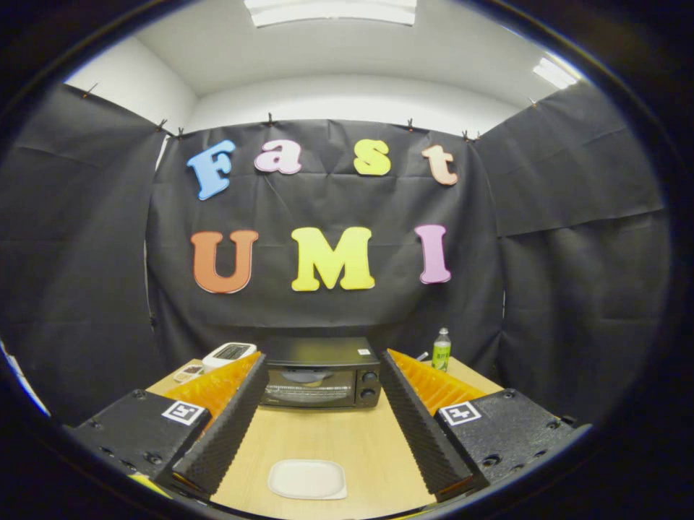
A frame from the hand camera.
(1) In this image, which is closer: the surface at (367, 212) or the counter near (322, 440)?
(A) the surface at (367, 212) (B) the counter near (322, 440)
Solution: B
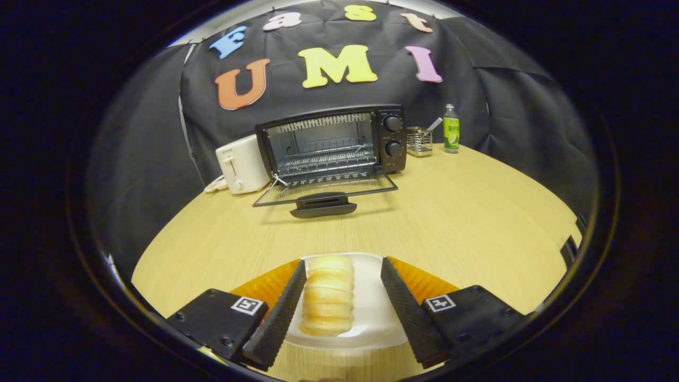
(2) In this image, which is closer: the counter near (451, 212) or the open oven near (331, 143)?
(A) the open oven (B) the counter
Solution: B
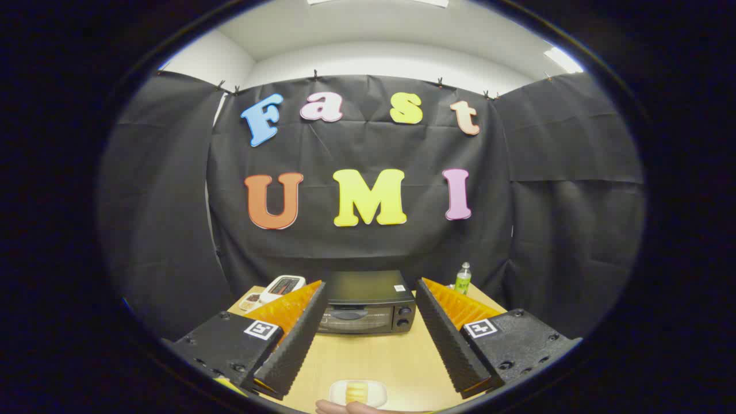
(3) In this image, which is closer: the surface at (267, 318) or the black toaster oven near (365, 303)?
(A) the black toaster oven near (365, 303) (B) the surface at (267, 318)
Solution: B
